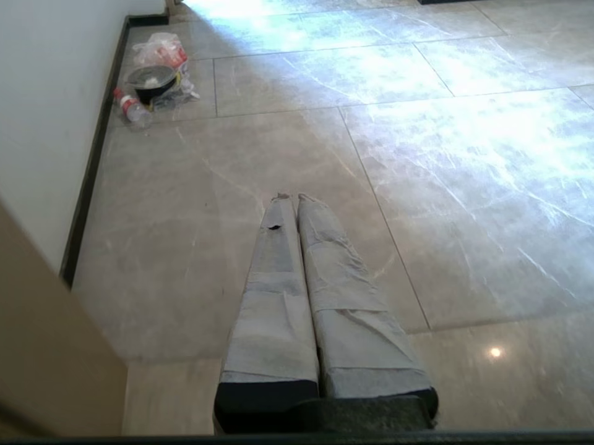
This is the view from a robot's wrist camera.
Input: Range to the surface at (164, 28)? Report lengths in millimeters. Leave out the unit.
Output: 1763
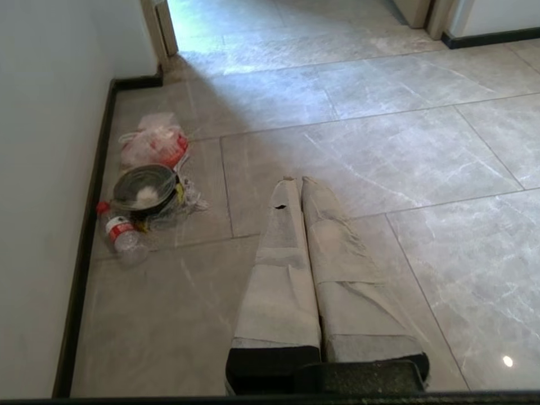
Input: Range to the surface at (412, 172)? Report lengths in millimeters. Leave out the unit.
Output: 1068
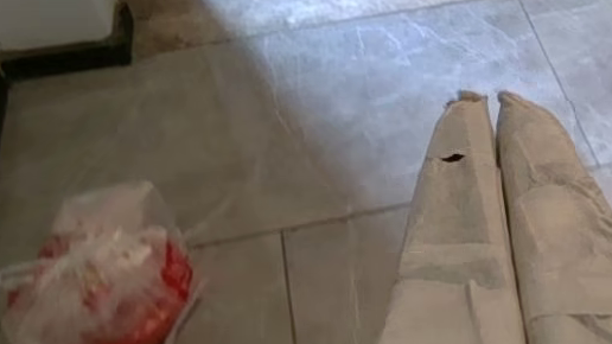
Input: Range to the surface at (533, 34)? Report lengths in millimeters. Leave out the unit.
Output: 1120
